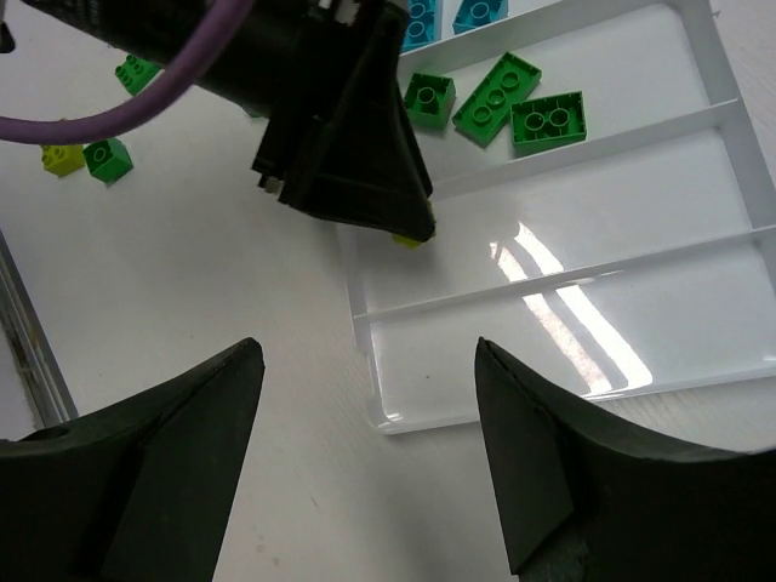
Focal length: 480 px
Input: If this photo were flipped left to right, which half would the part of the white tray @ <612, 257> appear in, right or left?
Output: Left.
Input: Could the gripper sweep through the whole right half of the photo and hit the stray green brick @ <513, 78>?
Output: Yes.
